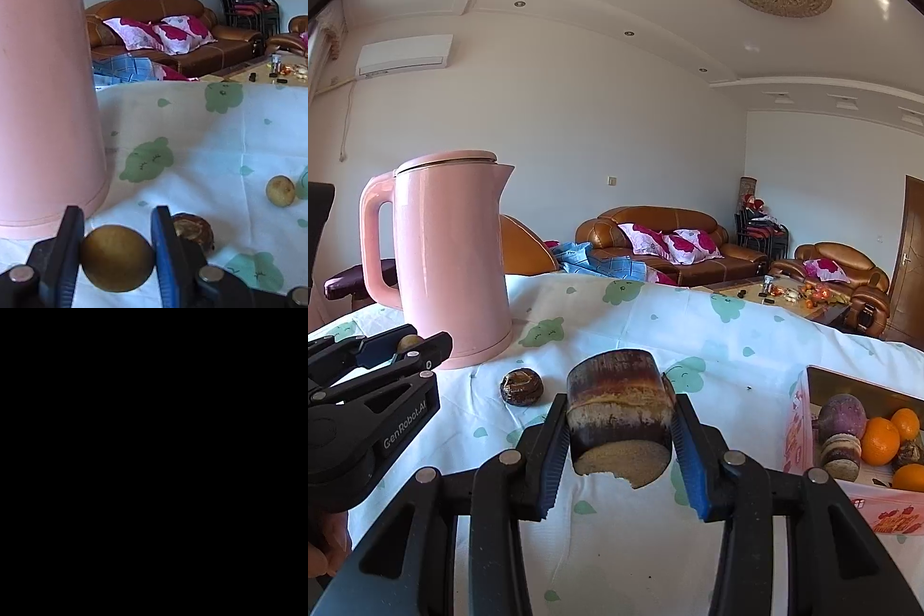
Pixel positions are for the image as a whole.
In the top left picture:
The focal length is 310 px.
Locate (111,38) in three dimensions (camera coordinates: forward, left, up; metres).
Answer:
(2.319, 0.327, 0.915)

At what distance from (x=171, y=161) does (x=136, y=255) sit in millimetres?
216

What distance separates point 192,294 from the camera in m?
0.078

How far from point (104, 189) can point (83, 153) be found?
1.94 inches

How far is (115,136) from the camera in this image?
33.4 centimetres

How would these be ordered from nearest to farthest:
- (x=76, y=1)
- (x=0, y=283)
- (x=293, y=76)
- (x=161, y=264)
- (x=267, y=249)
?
1. (x=0, y=283)
2. (x=161, y=264)
3. (x=76, y=1)
4. (x=267, y=249)
5. (x=293, y=76)

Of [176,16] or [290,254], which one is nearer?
[290,254]

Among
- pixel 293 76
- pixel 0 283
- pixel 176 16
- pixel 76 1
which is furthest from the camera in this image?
pixel 176 16

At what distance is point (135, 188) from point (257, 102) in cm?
16.9

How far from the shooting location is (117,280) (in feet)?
0.334

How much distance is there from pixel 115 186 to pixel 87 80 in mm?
106

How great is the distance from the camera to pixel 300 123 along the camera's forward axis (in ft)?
1.050

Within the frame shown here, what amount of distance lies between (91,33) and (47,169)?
7.773ft

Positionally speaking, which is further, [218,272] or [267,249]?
[267,249]

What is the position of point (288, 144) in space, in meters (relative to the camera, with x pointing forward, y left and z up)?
(0.315, -0.148, 0.009)

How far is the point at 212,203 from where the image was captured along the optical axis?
0.866ft

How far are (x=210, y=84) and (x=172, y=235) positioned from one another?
0.281 meters

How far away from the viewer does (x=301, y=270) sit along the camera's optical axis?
0.645 feet

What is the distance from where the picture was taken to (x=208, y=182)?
29.3 centimetres

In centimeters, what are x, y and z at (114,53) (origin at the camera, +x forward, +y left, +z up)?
(214.2, 27.9, 72.4)

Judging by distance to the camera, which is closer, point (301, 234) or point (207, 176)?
point (301, 234)

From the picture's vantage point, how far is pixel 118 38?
232.1 centimetres

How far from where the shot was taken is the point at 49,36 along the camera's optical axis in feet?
0.598
